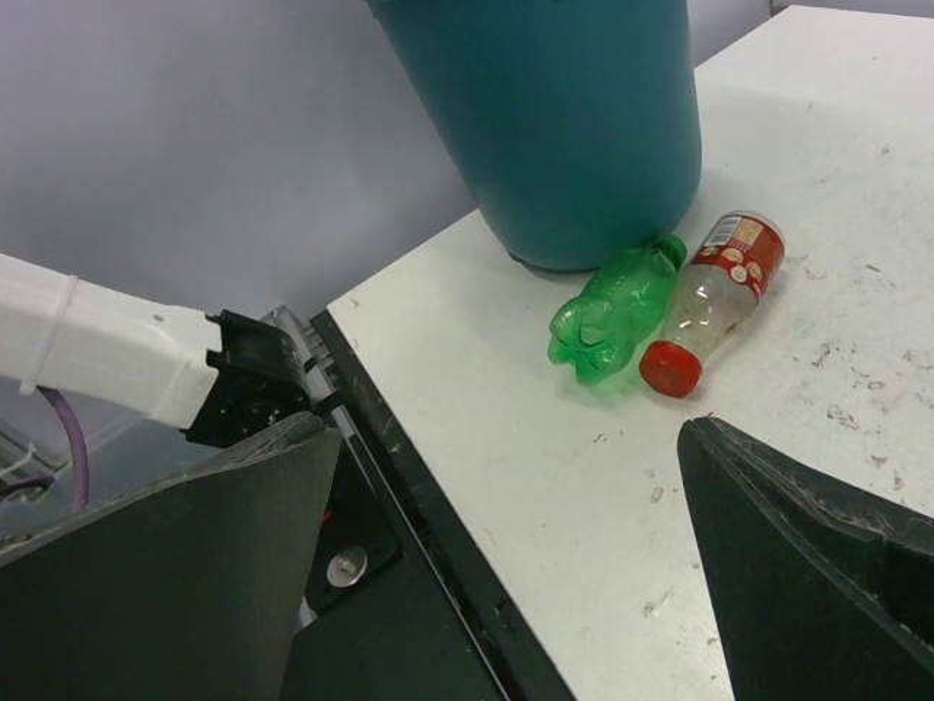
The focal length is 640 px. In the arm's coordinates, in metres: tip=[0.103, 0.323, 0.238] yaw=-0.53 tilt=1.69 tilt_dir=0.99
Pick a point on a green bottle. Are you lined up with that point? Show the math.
Green bottle: at (606, 320)
Spot straight below the gripper: below the image
Offset right in the image ≈ 0.003 m
Offset up in the image ≈ 0.236 m
Image right, in the arm's axes = (cos(yaw), sin(yaw)) = (cos(-0.53), sin(-0.53)) = (0.863, -0.506)
Image up, in the arm's axes = (-sin(yaw), cos(yaw)) = (0.506, 0.863)
Move = offset right × image right + offset up × image up = 0.003 × (0.863, -0.506) + 0.236 × (0.506, 0.863) = (0.122, 0.202) m
Target = tip + move = (0.103, 0.323) + (0.122, 0.202) = (0.225, 0.525) m
Distance to move = √(0.122² + 0.202²) = 0.236 m
Lined up (within 0.02 m)? 0.236 ≥ 0.02, so no
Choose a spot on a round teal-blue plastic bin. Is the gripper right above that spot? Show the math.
Round teal-blue plastic bin: at (555, 79)
Spot straight below the gripper: below the image
Offset right in the image ≈ 0.015 m
Offset up in the image ≈ 0.327 m
Image right, in the arm's axes = (cos(yaw), sin(yaw)) = (cos(-0.53), sin(-0.53)) = (0.863, -0.506)
Image up, in the arm's axes = (-sin(yaw), cos(yaw)) = (0.506, 0.863)
Move = offset right × image right + offset up × image up = 0.015 × (0.863, -0.506) + 0.327 × (0.506, 0.863) = (0.178, 0.275) m
Target = tip + move = (0.103, 0.323) + (0.178, 0.275) = (0.281, 0.598) m
Distance to move = √(0.178² + 0.275²) = 0.328 m
Lined up (within 0.02 m)? 0.328 ≥ 0.02, so no
